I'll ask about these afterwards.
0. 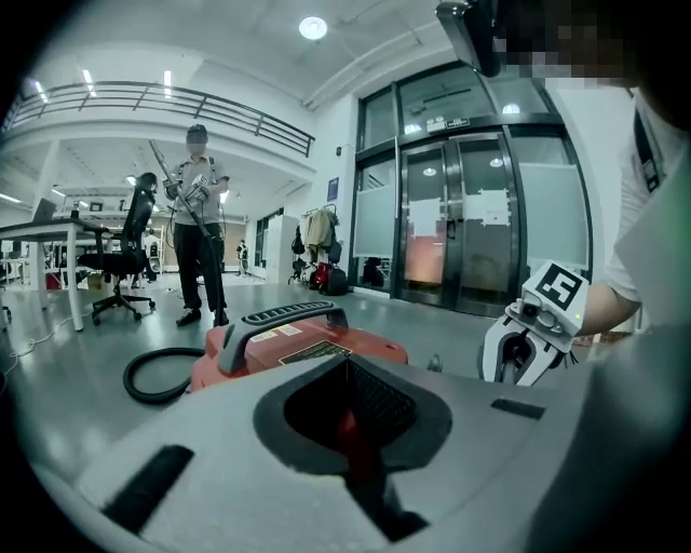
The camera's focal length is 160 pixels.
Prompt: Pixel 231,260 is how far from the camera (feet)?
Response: 22 feet.

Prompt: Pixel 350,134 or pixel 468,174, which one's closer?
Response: Pixel 468,174.

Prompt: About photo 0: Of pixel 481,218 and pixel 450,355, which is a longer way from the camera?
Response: Pixel 481,218.

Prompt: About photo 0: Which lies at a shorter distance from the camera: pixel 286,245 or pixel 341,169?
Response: Pixel 341,169.

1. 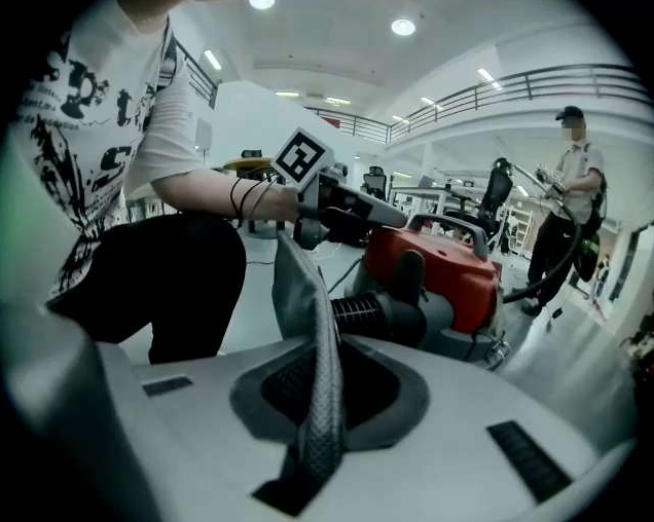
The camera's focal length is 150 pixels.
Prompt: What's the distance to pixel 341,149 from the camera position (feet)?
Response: 12 feet.

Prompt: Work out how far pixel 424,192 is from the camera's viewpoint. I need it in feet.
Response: 6 feet.

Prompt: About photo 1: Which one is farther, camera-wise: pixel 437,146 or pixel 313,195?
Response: Pixel 437,146.

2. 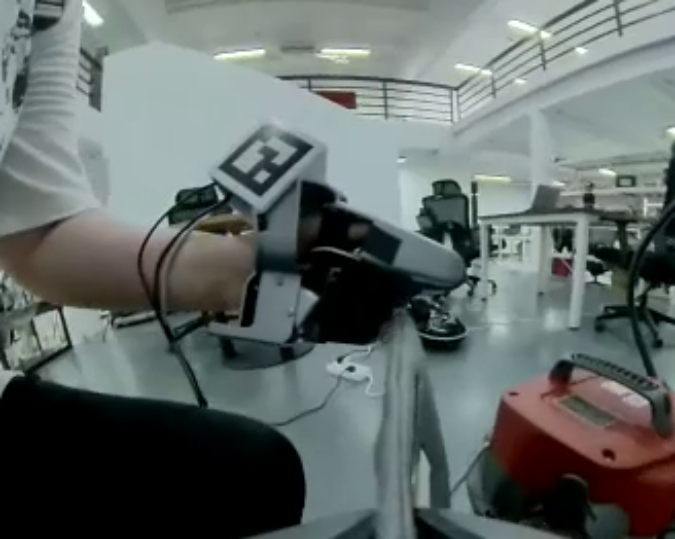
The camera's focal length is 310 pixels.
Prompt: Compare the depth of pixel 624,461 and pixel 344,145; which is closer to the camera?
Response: Pixel 624,461.

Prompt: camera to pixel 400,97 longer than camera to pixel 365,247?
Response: Yes.

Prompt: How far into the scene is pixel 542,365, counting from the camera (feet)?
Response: 4 feet.

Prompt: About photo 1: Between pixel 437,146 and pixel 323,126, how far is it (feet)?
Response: 11 feet.

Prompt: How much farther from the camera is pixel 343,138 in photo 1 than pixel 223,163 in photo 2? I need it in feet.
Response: 11 feet.

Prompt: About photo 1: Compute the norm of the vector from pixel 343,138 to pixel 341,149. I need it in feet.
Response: 1 foot.

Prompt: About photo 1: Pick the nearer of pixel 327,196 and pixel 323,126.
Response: Pixel 327,196.

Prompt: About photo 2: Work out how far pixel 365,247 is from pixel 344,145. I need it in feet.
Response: 15 feet.

